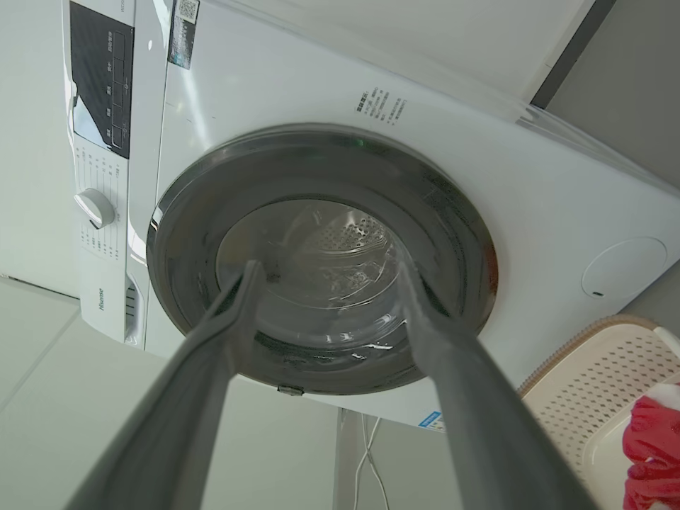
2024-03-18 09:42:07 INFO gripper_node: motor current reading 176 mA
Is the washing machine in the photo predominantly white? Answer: Yes, the washing machine is predominantly white.
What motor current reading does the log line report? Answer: The log line reports a motor current reading of 176 mA.
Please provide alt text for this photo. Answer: A gripper's two gray fingers extend toward the round door of a front-loading washing machine, with a laundry basket nearby.
Please estimate how far the point at (126, 185) lies from the point at (267, 466). In centimetres, please. Leave out the unit. Answer: 122.1
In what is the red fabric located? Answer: In the perforated beige basket.
Give me the depth of the point at pixel (314, 163). In centimetres, please. Leave out the unit. Answer: 38.4
